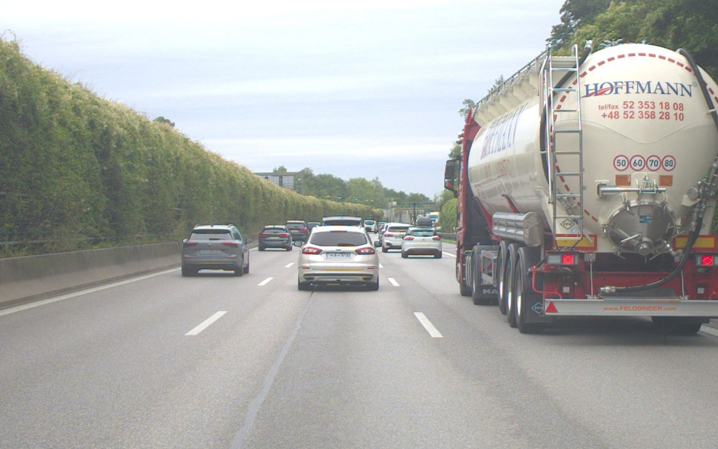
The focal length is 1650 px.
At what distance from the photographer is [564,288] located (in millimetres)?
19801

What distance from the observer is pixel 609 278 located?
19.6 m

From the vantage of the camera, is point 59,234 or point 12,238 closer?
point 12,238

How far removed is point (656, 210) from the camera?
63.0 ft

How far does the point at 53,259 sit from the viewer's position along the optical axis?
33.5 m

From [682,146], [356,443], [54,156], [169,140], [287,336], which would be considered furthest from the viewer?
[169,140]

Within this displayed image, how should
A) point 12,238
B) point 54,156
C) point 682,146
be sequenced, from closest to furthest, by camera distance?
point 682,146 < point 12,238 < point 54,156

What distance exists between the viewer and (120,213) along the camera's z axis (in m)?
46.4

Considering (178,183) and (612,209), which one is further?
(178,183)

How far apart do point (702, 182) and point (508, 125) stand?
9.20 meters

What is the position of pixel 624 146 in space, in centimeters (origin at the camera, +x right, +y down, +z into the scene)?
(310, -91, 1928)

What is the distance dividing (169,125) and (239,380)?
43144 mm

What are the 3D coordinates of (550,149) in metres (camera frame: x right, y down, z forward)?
(2.41, -0.94, 20.70)

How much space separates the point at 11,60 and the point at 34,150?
296 cm

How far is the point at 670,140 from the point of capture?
755 inches

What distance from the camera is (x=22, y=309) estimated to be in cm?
2714

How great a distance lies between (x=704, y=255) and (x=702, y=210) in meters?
0.62

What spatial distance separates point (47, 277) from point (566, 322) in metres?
14.8

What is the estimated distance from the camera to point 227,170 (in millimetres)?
78194

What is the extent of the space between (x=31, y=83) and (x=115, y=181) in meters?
11.4

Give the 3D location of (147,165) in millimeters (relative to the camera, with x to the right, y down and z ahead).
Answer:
(-6377, -1760, 49981)

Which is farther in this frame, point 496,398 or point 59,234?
point 59,234

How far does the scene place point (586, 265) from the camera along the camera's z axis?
19.4 metres
